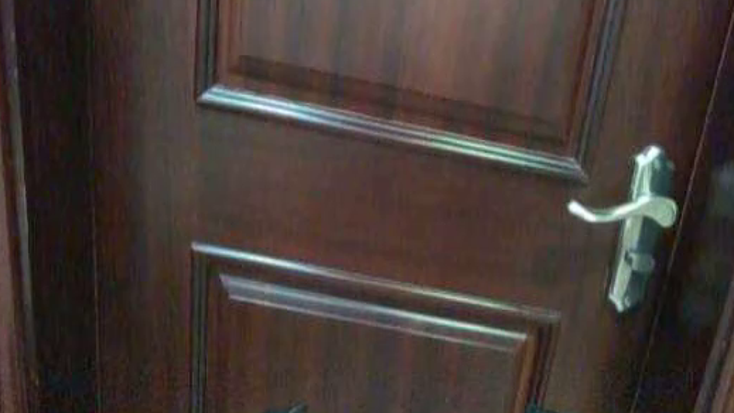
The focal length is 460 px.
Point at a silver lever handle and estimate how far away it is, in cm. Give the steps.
Position in the image: (654, 208)
Edges: (567, 206), (676, 212)
Apparent span = sqrt((676 - 567)**2 + (212 - 206)**2) = 109 px
Actual span ~ 11.7 cm
Distance = focal length * actual span / apparent span = 460 * 11.7 / 109 = 49.4 cm
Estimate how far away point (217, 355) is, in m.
0.583
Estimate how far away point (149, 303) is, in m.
0.564
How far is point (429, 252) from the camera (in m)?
0.553
